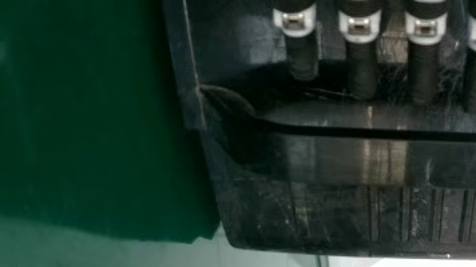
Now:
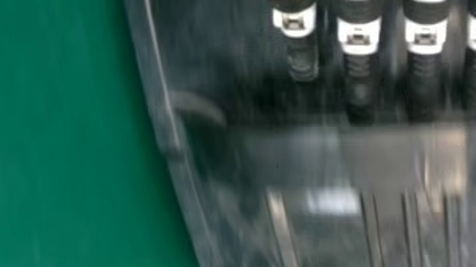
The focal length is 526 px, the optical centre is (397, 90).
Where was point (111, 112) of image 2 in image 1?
[147, 97]
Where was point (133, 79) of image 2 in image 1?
[162, 61]
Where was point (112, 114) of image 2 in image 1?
[148, 98]
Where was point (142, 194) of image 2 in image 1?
[171, 161]
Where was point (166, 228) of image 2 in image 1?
[188, 185]
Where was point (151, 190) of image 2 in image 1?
[177, 155]
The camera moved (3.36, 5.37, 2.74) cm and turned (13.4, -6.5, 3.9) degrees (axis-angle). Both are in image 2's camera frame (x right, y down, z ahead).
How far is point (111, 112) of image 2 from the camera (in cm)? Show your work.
In image 1: (147, 97)
Lens distortion: too large to triangulate
Estimated depth ≈ 20.0 cm
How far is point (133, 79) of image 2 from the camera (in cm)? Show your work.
In image 1: (162, 61)
Lens distortion: too large to triangulate
Estimated depth ≈ 21.6 cm
